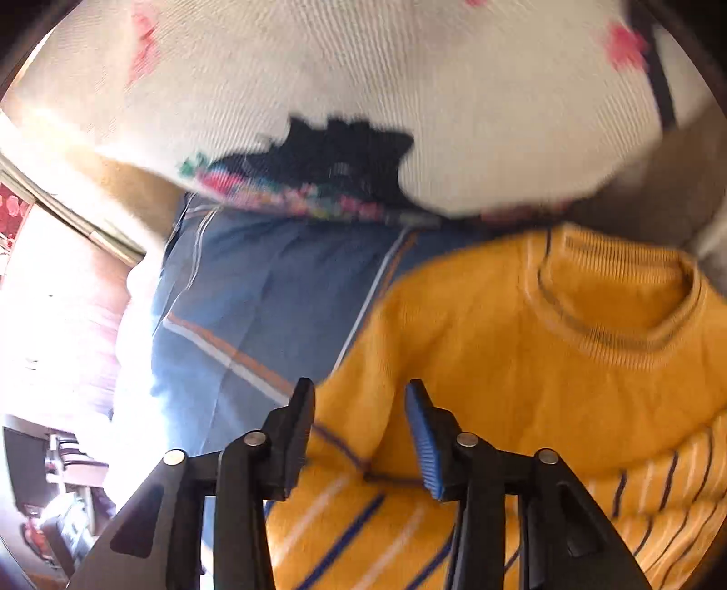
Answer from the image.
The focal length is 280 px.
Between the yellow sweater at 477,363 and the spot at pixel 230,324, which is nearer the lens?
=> yellow sweater at 477,363
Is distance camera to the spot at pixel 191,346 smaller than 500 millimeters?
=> yep
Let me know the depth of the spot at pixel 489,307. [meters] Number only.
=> 0.148
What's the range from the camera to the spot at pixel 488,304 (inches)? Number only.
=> 5.8
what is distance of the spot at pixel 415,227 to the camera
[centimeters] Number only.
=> 19.5
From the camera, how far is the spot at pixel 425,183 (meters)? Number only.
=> 0.138
